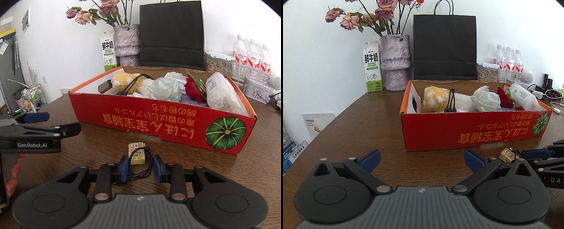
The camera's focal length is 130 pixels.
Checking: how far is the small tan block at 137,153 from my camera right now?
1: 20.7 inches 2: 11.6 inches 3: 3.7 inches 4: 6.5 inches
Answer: 4
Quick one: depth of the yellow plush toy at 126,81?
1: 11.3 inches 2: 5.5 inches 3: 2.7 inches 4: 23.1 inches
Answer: 1
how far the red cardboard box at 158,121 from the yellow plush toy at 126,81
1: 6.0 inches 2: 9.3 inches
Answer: 1
